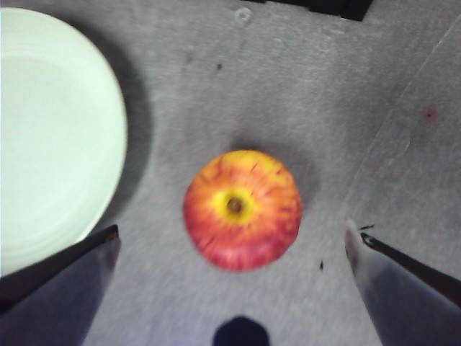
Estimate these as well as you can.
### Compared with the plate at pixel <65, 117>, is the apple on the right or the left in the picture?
Right.

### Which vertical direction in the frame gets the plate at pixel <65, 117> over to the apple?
Down.

